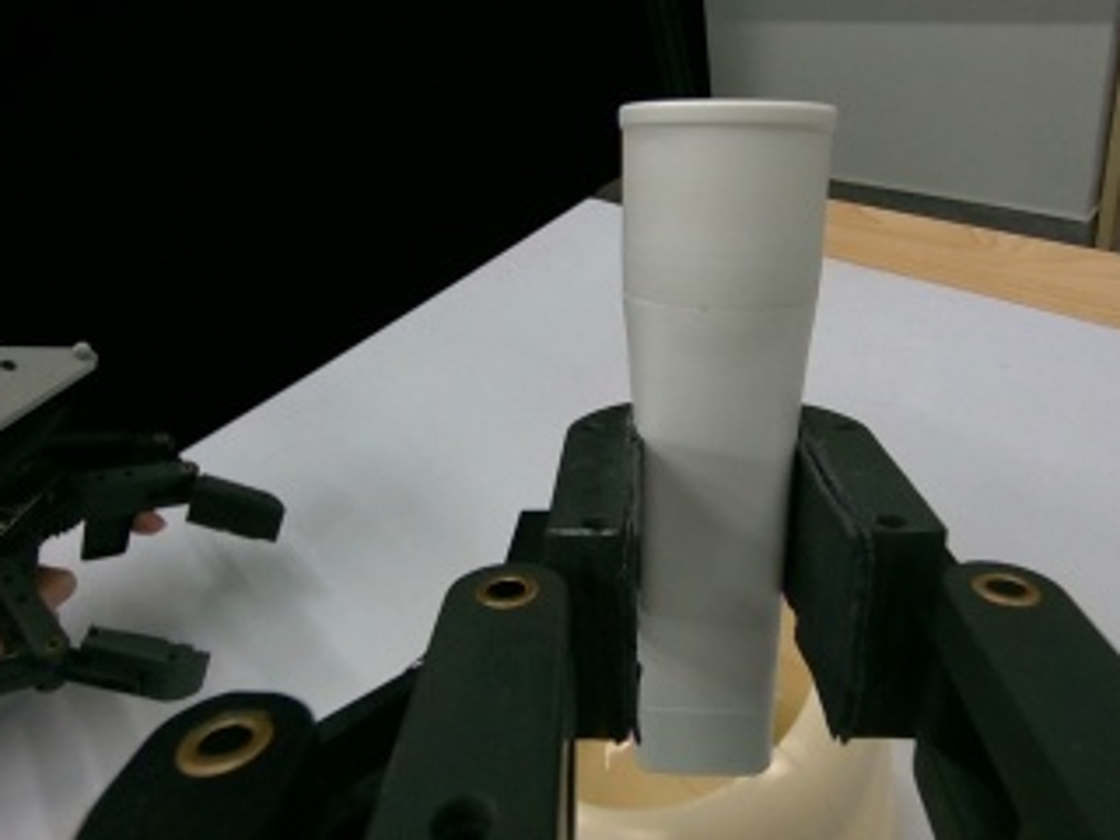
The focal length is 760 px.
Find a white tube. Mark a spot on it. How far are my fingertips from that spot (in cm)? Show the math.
Where the fingertips would meet: pixel (706, 464), depth ≈ 11.2 cm
White tube: pixel (722, 155), depth ≈ 7.9 cm
Forward = object depth - fingertip depth = 7.9 - 11.2 = -3.3 cm
Right of the fingertips ≈ -0.1 cm
Down from the fingertips ≈ -3.4 cm
Total distance = sqrt(forward^2 + right^2 + down^2) = sqrt((-3.3)^2 + (-0.1)^2 + (-3.4)^2) = 4.7 cm
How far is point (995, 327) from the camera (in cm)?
38.6
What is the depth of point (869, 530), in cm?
7.2
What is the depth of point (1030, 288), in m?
0.435
